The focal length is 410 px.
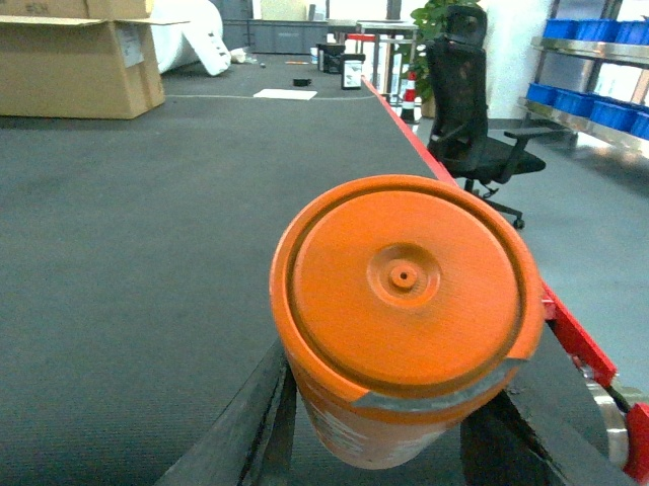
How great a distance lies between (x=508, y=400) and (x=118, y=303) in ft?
1.537

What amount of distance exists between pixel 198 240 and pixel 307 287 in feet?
1.806

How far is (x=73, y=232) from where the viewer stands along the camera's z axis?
23.44 inches

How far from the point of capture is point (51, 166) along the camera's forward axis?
82.6cm

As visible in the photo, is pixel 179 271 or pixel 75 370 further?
pixel 179 271

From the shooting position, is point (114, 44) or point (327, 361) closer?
point (327, 361)

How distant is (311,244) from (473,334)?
0.096ft

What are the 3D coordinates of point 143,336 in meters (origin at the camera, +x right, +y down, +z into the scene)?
(-0.191, 0.085, 0.412)

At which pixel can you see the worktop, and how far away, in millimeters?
(153, 203), 689 millimeters

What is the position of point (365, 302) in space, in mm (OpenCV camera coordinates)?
(5, 8, 65)

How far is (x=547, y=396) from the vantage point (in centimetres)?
37.1

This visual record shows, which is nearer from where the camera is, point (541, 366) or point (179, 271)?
point (541, 366)

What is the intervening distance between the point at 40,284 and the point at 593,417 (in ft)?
1.986

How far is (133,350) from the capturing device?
0.395 m

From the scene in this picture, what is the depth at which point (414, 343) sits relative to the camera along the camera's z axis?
62 millimetres

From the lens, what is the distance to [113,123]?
1117 millimetres

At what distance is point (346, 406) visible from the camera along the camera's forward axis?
0.064 m

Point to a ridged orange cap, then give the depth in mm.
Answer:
[405, 294], 66 mm

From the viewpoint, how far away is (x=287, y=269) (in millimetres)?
69
